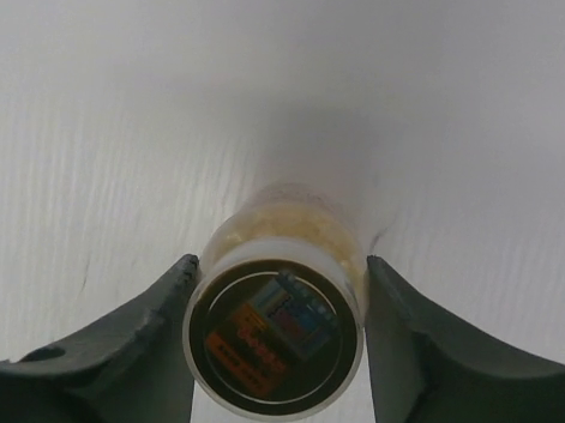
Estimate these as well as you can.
The distance between the lens and the spot at pixel (98, 209) is 197 mm.
The vector from the spot at pixel (98, 209) to the spot at pixel (335, 1) has a length of 127 mm.
Depth comparison of the spot at pixel (356, 239) and the spot at pixel (256, 322): the farther is the spot at pixel (356, 239).
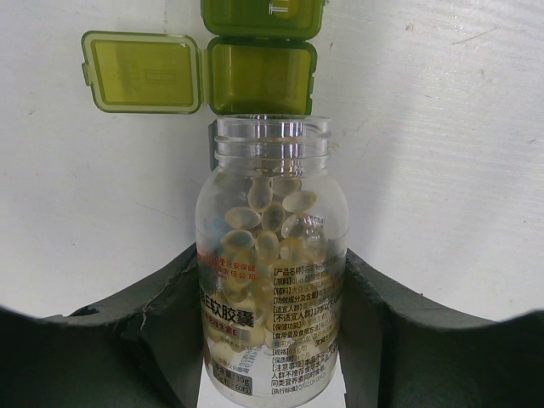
The distance between the lens and the spot at pixel (76, 246) is 206 mm.
The vector from the spot at pixel (76, 246) to the spot at pixel (25, 294) has a length of 74 mm.
Depth comparison of the spot at pixel (134, 314) and the spot at pixel (269, 354): the farther is the spot at pixel (269, 354).
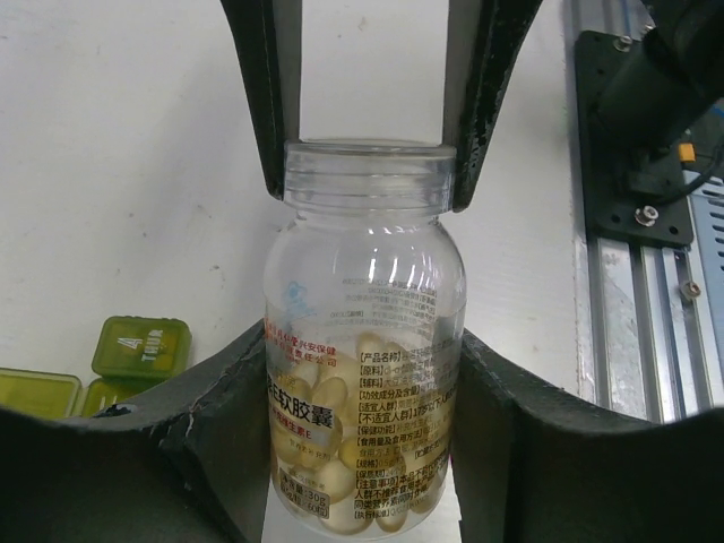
The distance between the lens and the spot at pixel (490, 122) is 96 mm.
The vector from the spot at pixel (98, 61) to the spot at pixel (698, 125) has a length of 448 mm.
Depth comparison of the spot at pixel (277, 244) and the spot at pixel (698, 125): the farther is the spot at pixel (698, 125).
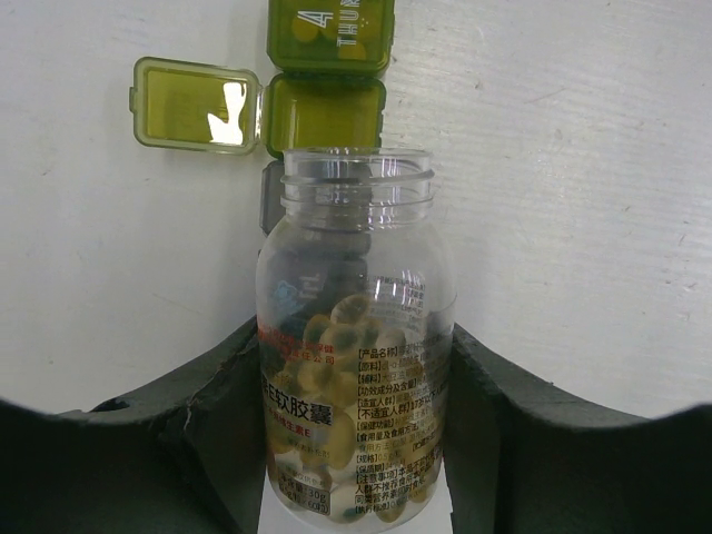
The distance between the lens and the spot at pixel (484, 383) is 87 mm.
The vector from the spot at pixel (484, 383) to the spot at pixel (520, 220) has a length of 102 mm.
Depth comparison of the spot at pixel (157, 478) and the spot at pixel (595, 266): the farther is the spot at pixel (595, 266).
